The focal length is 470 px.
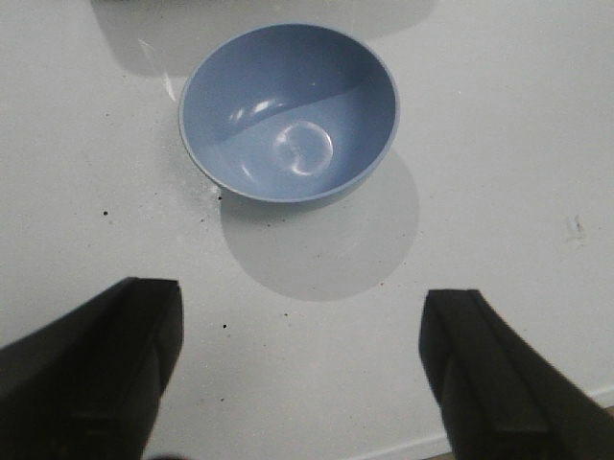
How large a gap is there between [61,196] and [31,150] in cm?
5.1

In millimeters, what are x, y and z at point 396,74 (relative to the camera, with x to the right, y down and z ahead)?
(70, -105, 369)

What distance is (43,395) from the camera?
0.233ft

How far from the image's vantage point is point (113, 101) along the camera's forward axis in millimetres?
371

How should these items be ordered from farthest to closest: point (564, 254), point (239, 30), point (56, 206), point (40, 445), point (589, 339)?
point (239, 30)
point (56, 206)
point (564, 254)
point (589, 339)
point (40, 445)

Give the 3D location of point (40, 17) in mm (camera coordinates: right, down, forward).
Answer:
(-233, -167, 414)

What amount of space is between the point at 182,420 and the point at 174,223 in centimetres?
12.4

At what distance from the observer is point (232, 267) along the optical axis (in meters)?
0.306

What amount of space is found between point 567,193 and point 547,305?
0.080m

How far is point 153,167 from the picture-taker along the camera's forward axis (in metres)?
0.343

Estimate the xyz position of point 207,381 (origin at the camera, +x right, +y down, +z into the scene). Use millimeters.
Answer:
(-58, 101, 276)

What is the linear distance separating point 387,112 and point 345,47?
0.192 feet

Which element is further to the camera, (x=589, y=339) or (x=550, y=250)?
(x=550, y=250)

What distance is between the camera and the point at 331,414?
0.266m

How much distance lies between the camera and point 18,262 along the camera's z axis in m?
0.315

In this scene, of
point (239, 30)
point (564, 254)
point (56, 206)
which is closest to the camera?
point (564, 254)

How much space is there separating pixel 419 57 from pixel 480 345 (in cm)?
32.5

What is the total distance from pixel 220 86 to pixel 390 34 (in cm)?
15.5

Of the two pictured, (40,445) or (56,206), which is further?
(56,206)

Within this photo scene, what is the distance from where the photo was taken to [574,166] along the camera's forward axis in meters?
0.323

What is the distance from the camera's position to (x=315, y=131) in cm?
34.8

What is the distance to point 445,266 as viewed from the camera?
299mm
